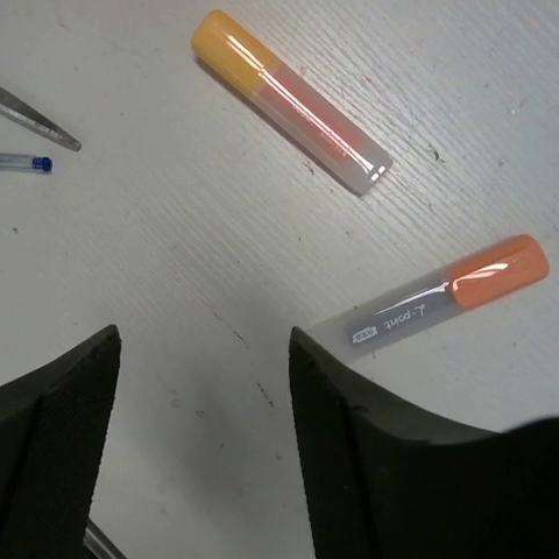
> Width of the orange-yellow marker near x=228, y=49 please.
Looks like 2.3 cm.
> Longest side of the orange-yellow marker near x=228, y=49 — how long?
close to 11.6 cm
